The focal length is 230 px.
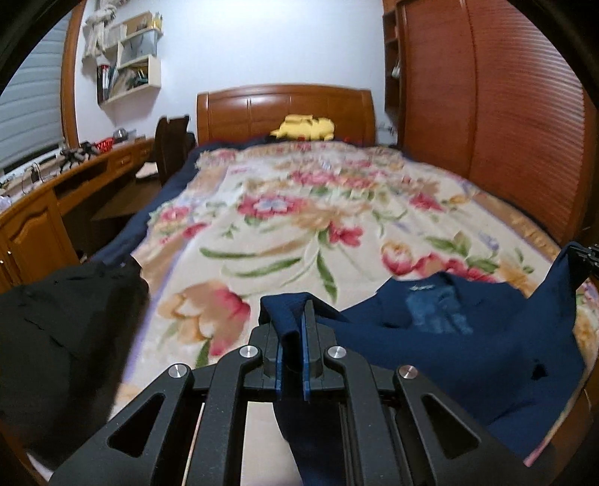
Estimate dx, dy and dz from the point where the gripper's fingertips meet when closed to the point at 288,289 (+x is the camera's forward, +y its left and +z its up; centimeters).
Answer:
(20.1, 0.8, -1.7)

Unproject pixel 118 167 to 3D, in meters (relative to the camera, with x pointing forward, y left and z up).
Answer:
(0.991, 1.017, 0.497)

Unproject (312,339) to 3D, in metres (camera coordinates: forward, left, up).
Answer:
(0.085, -0.007, -0.033)

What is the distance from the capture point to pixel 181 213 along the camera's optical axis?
586 mm

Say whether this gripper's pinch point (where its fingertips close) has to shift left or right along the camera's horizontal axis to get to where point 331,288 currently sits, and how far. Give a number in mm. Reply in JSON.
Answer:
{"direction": "right", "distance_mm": 55}

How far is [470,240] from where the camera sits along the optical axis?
43.0 cm

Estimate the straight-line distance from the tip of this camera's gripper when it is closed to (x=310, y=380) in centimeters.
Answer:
6.4

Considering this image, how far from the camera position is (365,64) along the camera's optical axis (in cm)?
128.3

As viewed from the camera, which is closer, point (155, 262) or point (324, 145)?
point (155, 262)

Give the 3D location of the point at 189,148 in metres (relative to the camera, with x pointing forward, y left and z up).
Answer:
(1.260, 0.664, 0.664)

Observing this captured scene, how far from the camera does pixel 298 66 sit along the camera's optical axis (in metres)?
1.28

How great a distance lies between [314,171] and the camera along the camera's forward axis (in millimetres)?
897

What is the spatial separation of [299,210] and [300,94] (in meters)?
1.30

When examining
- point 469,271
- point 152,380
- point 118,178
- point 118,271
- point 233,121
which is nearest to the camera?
point 152,380

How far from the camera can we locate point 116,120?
121.3 cm

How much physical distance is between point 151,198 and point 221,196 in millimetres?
474

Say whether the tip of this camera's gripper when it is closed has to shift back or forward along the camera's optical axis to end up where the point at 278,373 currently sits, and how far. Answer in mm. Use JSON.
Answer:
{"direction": "back", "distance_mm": 60}

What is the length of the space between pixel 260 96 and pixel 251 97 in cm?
6.8

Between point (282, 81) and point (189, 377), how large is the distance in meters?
1.80

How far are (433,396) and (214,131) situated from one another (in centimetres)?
170.9

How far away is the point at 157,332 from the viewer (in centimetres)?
25.4

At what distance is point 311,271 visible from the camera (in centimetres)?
36.9

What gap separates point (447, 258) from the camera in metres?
0.38

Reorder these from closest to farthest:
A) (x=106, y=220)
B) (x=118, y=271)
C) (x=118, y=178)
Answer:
(x=118, y=271), (x=106, y=220), (x=118, y=178)

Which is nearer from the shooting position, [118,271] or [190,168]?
[118,271]

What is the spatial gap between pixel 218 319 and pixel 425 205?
0.62m

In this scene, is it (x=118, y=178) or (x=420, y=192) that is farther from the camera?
(x=118, y=178)
